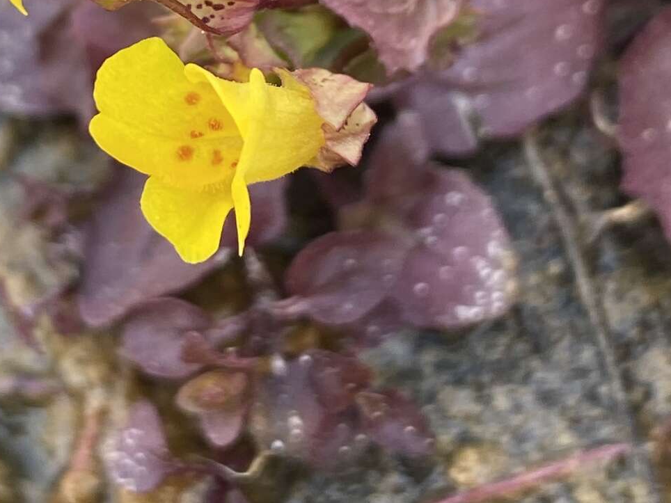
Tell me if the yellow flower near (200, 140) would slide into a 3 cm opening without touching the sides. (yes/no) -> Yes
